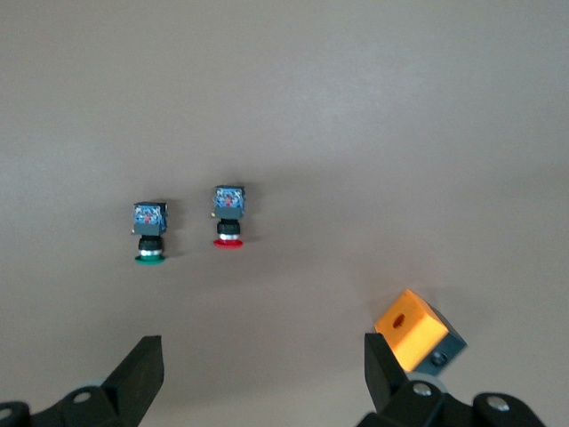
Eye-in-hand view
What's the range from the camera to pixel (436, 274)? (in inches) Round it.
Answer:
about 18in
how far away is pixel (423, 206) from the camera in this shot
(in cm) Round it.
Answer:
about 44cm
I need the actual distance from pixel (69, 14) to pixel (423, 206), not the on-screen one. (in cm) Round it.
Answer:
about 49cm
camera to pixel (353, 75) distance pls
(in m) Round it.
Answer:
about 0.41m
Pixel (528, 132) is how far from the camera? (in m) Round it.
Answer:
about 0.42m
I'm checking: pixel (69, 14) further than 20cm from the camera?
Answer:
yes
